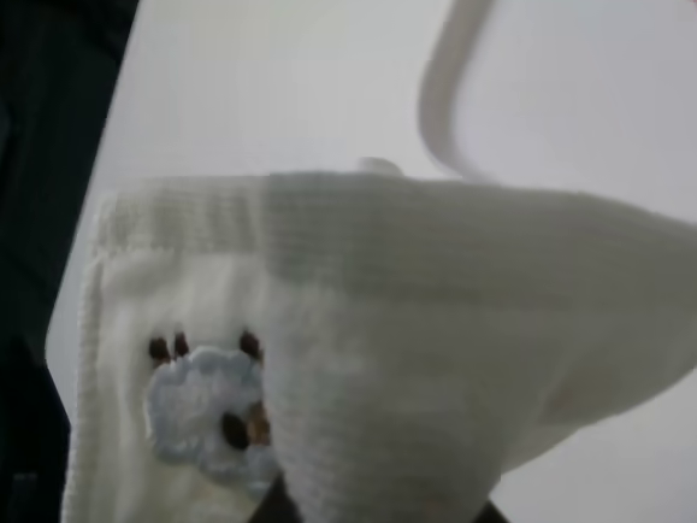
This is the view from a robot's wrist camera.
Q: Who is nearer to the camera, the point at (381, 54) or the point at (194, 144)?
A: Looks like the point at (381, 54).
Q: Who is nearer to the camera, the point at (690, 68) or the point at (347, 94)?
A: Looks like the point at (690, 68).
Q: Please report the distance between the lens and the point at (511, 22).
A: About 0.281 m from the camera.
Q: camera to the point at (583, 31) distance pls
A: About 0.258 m from the camera.
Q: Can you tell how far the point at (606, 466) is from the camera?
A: I'd estimate 0.247 m.
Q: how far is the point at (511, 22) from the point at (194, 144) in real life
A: It's about 0.247 m.
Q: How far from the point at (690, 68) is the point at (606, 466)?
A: Best guess: 0.131 m.
